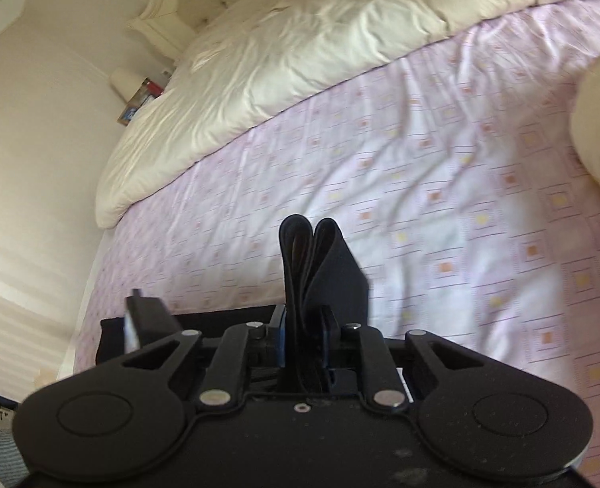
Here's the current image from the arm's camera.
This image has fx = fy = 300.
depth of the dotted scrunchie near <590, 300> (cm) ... not in view
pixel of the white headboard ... <160, 14>
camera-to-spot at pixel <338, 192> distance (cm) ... 38
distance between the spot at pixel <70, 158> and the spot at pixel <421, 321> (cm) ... 205
